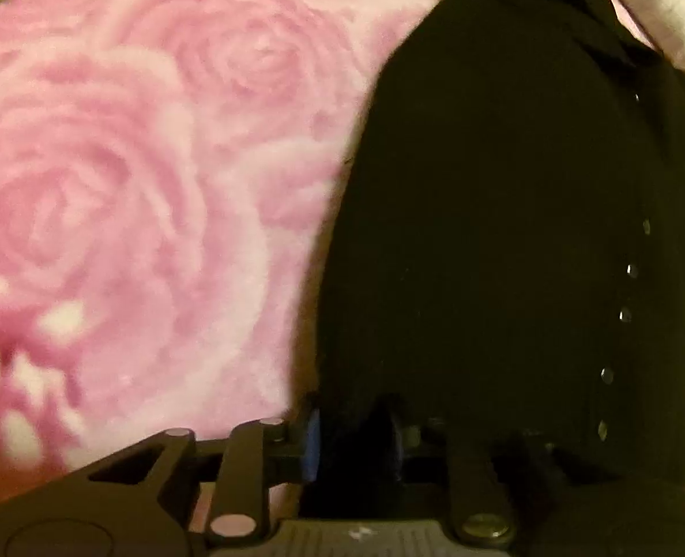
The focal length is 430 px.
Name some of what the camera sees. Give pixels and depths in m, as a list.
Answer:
- black buttoned garment [484, 219]: 0.198 m
- pink rose blanket [109, 191]: 0.136 m

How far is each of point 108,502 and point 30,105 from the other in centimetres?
14.9

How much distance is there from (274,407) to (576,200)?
0.699 feet

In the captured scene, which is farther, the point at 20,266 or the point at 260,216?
the point at 260,216

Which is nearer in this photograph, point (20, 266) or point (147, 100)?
point (20, 266)

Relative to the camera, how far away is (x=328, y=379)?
14.9 cm

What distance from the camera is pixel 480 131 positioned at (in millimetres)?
214

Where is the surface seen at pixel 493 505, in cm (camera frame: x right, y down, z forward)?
(2.5, 3.8, 6.2)

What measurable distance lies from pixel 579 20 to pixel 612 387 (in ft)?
1.07

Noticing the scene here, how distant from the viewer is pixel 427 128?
199mm

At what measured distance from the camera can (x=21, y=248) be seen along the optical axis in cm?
11.7

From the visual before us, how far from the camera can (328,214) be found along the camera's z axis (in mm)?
174

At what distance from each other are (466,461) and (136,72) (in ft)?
0.58

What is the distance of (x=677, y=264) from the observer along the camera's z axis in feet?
0.98

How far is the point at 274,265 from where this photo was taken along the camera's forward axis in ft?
0.52

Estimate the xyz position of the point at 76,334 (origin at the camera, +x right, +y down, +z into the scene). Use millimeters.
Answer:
(-88, 17, 122)

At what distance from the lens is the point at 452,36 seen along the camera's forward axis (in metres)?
0.23

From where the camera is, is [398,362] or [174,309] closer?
[174,309]
